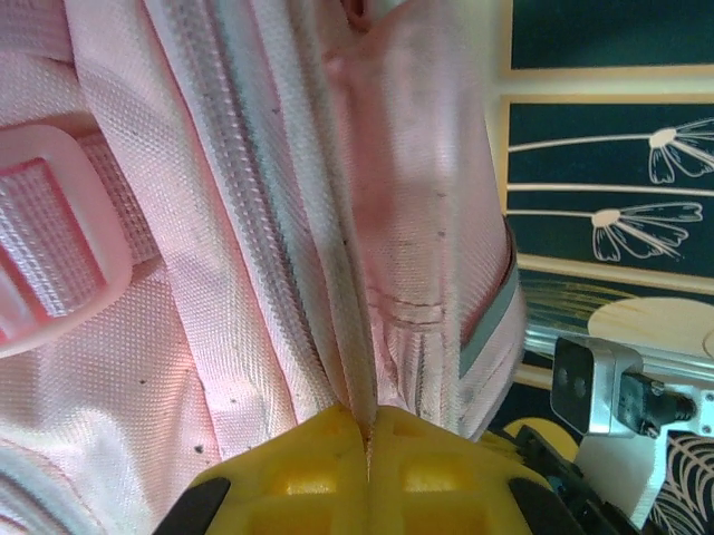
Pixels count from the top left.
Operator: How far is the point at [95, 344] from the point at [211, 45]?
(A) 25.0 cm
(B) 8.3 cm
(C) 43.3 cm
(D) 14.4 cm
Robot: B
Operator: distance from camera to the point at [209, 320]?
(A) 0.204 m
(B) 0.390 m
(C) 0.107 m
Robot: C
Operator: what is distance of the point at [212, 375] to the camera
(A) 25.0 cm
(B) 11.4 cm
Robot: B
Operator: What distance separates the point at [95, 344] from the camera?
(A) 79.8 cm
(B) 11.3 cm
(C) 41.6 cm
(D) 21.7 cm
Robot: B
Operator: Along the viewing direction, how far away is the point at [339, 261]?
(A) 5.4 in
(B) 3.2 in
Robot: B
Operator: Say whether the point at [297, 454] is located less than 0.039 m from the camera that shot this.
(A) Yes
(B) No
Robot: B
